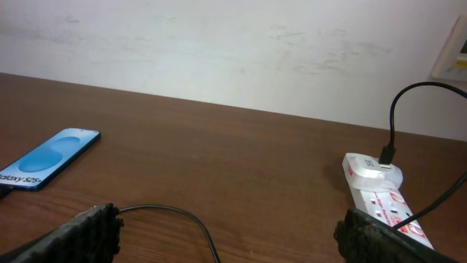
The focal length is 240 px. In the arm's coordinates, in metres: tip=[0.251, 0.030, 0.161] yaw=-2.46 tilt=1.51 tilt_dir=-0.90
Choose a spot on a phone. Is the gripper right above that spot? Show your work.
Phone: pixel (26, 175)
Going straight down, the gripper lands: below the picture
Offset right in the picture ~ -0.283 m
Offset up in the picture ~ 0.195 m
Picture right, in the arm's axes = (cos(yaw), sin(yaw)) = (cos(-2.46), sin(-2.46)) = (-0.777, -0.630)
Picture up, in the arm's axes = (-sin(yaw), cos(yaw)) = (0.630, -0.777)
Move = offset right * picture right + offset up * picture up = -0.283 * (-0.777, -0.630) + 0.195 * (0.630, -0.777) = (0.343, 0.027) m
Target = tip + move = (0.251, 0.030) + (0.343, 0.027) = (0.594, 0.057) m
Distance to move = sqrt(0.343**2 + 0.027**2) = 0.344 m
Lined up (within 0.02 m)? 0.344 >= 0.02, so no
